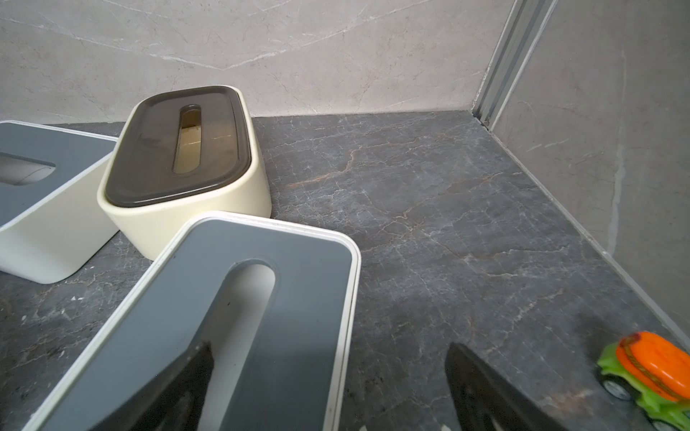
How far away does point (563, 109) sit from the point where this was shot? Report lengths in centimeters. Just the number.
32.3
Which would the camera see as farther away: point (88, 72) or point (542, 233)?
point (88, 72)
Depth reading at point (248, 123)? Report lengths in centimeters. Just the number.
23.6
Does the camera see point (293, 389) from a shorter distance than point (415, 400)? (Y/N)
Y
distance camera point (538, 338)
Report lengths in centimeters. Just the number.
17.7
